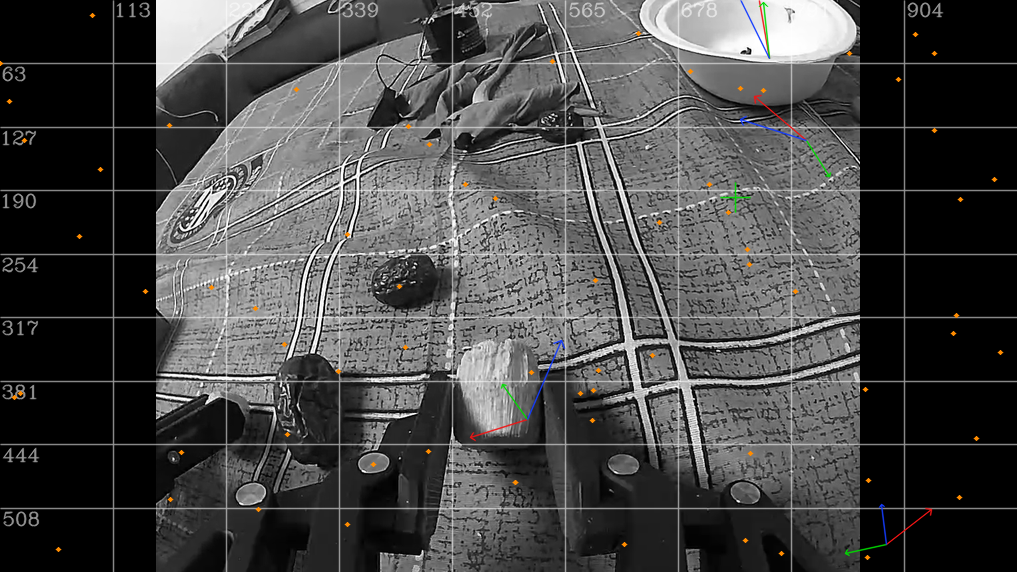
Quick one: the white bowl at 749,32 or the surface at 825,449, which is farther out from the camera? The white bowl at 749,32
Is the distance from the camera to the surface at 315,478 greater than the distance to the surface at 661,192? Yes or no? No
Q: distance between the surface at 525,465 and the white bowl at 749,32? About 31 cm
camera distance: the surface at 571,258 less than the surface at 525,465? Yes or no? No
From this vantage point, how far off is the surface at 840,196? About 14 cm
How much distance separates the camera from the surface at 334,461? About 13 cm
